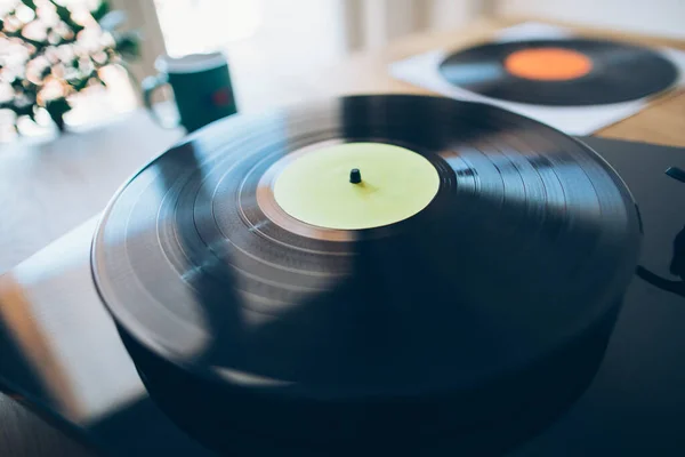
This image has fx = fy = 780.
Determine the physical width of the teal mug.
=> Somewhere near 0.08 m.
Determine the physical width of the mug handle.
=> Somewhere near 0.03 m.
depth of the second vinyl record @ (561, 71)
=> Roughly 0.84 m from the viewpoint.
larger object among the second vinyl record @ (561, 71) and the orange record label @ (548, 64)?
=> In real life, the second vinyl record.
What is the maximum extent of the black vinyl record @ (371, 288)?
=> Looks like 0.35 m.
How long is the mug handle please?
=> 0.05 m.
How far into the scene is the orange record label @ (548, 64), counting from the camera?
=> I'd say 0.86 m.
